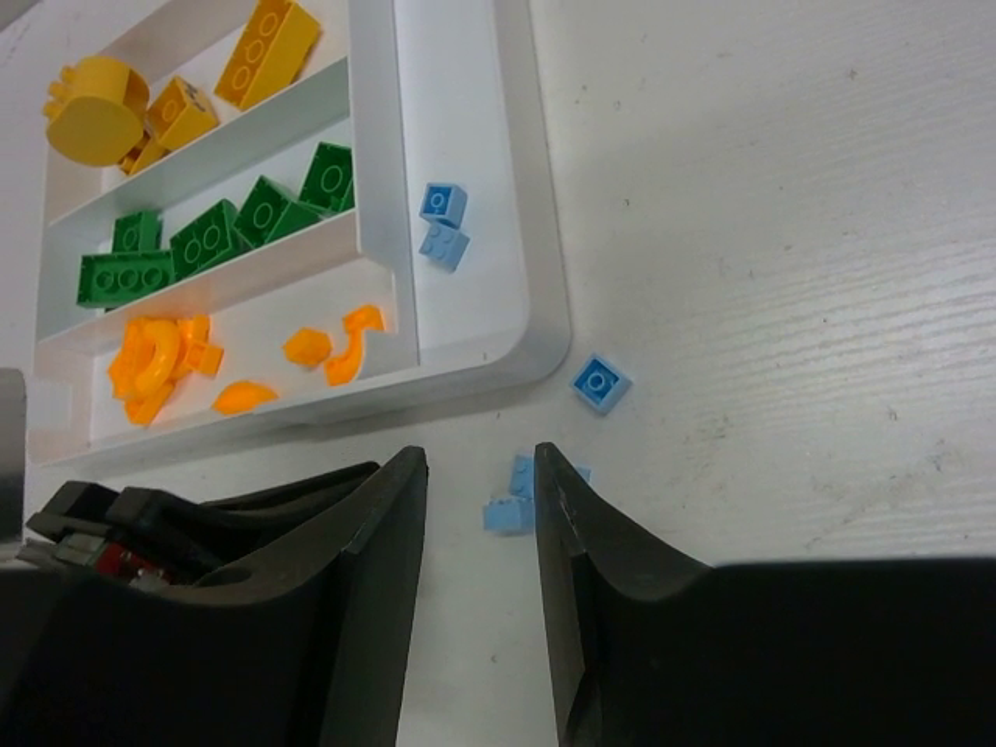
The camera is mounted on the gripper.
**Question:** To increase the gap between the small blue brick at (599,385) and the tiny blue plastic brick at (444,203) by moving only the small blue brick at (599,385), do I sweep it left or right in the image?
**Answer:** right

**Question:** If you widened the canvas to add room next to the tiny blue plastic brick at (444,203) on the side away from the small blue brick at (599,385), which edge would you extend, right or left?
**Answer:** left

